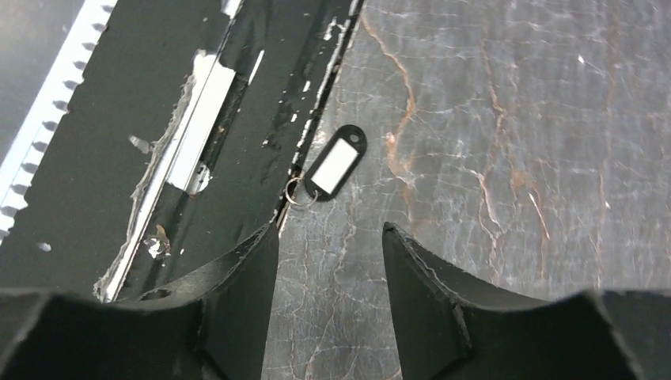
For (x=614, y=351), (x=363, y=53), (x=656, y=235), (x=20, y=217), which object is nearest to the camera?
(x=614, y=351)

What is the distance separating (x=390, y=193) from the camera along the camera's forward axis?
20.3cm

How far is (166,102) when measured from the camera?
0.174m

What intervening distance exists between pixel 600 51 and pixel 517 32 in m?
0.072

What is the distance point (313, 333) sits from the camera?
18.8cm

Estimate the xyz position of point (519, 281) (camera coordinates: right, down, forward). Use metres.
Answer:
(0.121, 0.059, 0.221)

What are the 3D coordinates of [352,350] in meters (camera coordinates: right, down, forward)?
(0.011, 0.090, 0.193)

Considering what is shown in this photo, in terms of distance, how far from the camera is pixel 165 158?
0.568ft

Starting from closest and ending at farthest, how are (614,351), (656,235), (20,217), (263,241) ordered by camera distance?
1. (614,351)
2. (263,241)
3. (20,217)
4. (656,235)

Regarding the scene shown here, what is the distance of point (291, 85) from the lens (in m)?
0.193

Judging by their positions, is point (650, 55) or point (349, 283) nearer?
point (349, 283)

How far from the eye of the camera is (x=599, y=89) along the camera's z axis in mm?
246

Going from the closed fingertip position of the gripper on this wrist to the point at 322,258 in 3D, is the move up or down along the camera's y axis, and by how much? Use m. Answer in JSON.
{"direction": "down", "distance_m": 0.021}

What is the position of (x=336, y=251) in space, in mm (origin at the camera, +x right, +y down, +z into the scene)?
(2, 34, 194)

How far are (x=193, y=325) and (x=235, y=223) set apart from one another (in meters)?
0.127

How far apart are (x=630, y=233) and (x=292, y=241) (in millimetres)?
243

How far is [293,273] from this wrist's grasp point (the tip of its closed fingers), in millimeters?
52

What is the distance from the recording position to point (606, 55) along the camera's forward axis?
25.0cm

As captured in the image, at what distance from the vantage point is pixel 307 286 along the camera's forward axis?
7.44 inches

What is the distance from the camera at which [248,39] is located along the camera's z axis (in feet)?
0.618

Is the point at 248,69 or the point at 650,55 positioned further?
the point at 650,55

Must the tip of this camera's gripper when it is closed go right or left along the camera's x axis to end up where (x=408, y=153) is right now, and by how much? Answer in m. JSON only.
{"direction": "right", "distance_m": 0.047}

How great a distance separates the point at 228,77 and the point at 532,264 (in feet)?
0.724

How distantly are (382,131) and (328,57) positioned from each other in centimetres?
5.4

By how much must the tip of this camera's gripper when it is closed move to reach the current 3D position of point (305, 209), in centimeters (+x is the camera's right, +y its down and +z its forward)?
(-1.4, -0.7, 4.2)

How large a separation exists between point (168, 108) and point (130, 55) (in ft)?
0.104

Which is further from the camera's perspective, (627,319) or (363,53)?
(363,53)
